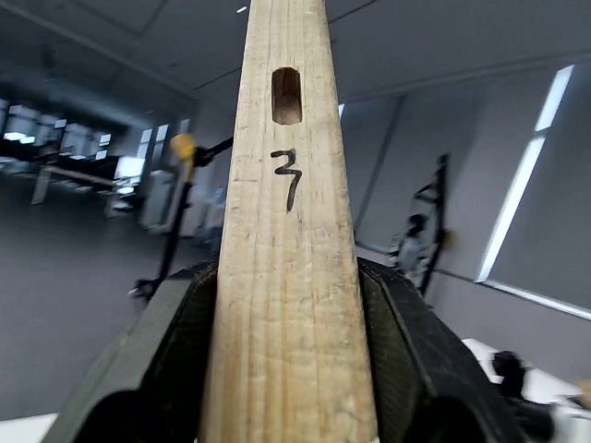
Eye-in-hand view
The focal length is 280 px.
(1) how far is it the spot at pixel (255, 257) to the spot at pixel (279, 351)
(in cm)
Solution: 2.6 centimetres
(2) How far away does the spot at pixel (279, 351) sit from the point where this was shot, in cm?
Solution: 6.8 centimetres
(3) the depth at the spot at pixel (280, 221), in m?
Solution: 0.083 metres
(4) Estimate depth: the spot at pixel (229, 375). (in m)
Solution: 0.067 metres
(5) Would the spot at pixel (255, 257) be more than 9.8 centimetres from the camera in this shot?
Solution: no
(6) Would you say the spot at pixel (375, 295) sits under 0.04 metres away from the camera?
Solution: no
